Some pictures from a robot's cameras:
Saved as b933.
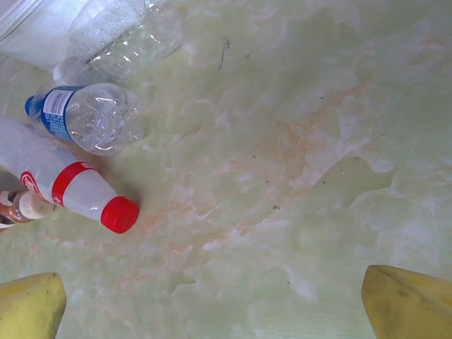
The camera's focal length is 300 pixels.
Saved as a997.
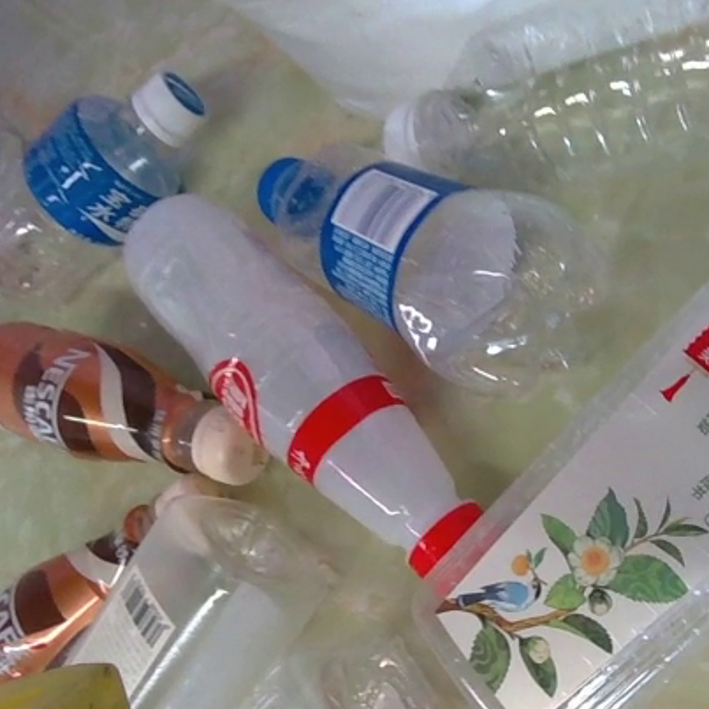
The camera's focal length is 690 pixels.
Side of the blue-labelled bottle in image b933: left.
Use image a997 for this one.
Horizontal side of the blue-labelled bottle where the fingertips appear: left
